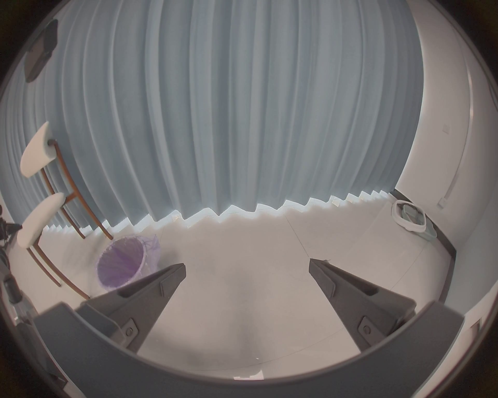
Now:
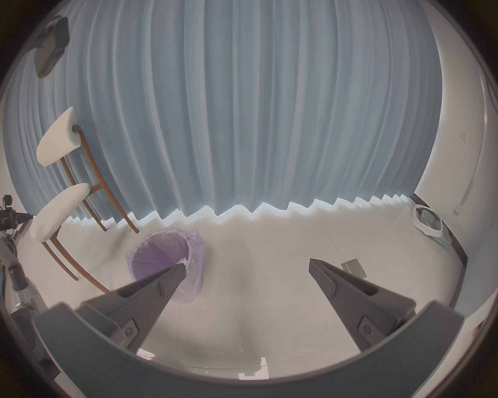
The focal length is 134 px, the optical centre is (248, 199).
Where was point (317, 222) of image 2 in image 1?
[287, 223]
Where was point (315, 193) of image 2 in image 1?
[283, 194]
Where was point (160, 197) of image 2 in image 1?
[130, 204]
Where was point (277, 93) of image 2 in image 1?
[233, 94]
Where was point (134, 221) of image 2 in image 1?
[108, 228]
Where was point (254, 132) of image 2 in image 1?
[210, 135]
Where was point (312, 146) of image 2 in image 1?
[274, 146]
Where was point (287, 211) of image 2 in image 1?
[256, 213]
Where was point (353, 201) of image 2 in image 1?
[327, 200]
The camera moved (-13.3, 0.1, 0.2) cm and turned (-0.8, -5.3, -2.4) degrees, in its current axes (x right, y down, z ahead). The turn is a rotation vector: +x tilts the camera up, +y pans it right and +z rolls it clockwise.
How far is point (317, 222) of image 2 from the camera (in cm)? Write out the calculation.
In image 1: (287, 223)
Lens distortion: too large to triangulate
Depth: about 78.6 cm
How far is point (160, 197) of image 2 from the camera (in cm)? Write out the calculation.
In image 1: (130, 204)
Lens distortion: too large to triangulate
Depth: about 71.7 cm
